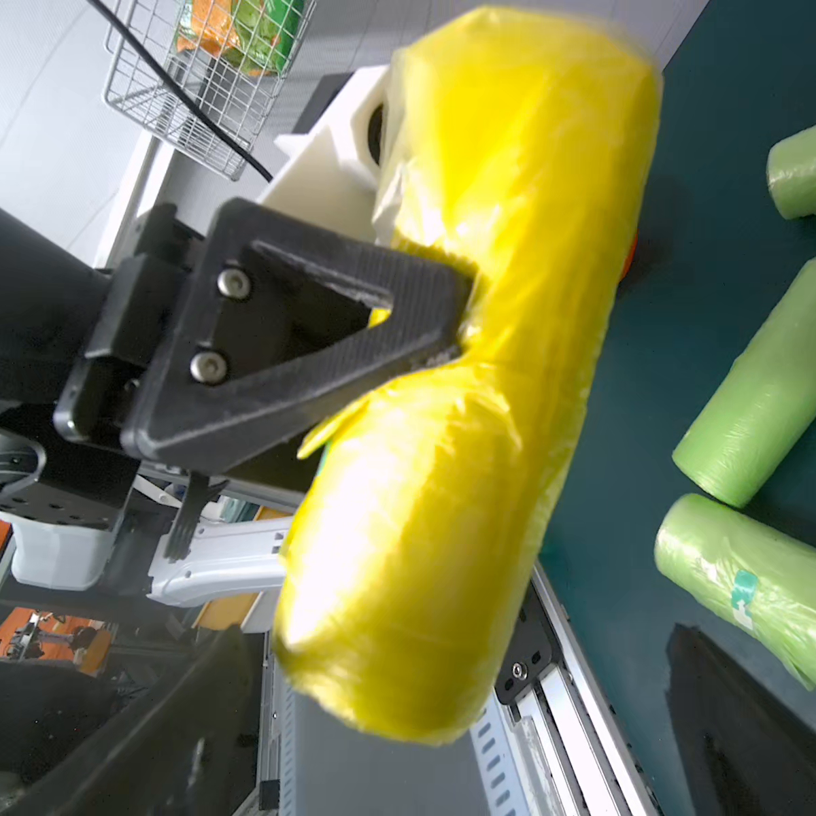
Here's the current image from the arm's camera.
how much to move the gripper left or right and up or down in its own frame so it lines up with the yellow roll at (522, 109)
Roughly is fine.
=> right by 1 centimetre; up by 9 centimetres
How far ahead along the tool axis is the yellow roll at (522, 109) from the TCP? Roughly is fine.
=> about 3 centimetres
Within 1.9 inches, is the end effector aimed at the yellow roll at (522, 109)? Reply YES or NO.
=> NO
